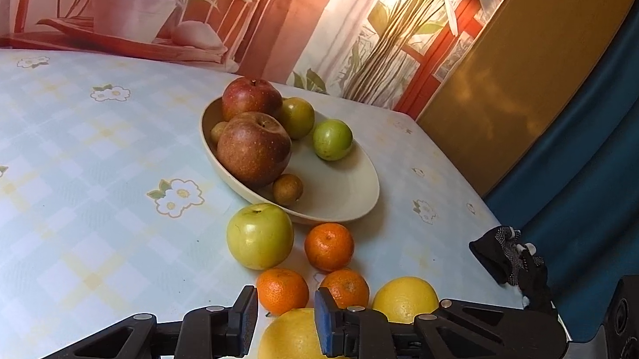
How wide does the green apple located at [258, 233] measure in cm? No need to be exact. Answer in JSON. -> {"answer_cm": 5}
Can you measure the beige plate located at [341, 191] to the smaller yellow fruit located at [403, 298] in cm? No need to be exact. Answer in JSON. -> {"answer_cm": 15}
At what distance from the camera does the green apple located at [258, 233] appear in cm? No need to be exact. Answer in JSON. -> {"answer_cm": 22}
